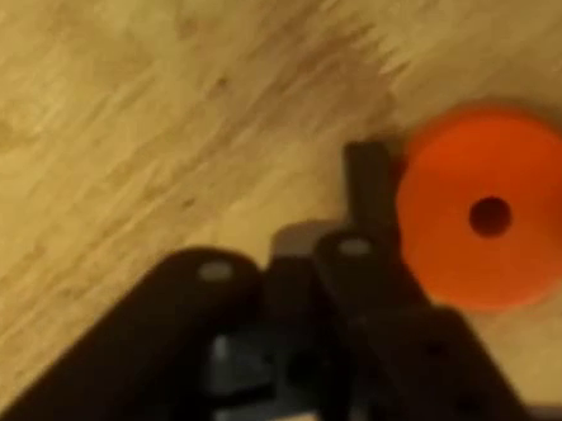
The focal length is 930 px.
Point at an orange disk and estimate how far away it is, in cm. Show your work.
Pixel: (508, 261)
Edge pixels: (484, 102), (506, 310)
Span in the image = sqrt((506 - 484)**2 + (310 - 102)**2) = 209 px
Real span ~ 3.7 cm
Depth = focal length * real span / span in the image = 930 * 3.7 / 209 = 16.5 cm
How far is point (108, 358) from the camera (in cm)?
10.1
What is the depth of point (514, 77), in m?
0.169
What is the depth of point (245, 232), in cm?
17.7
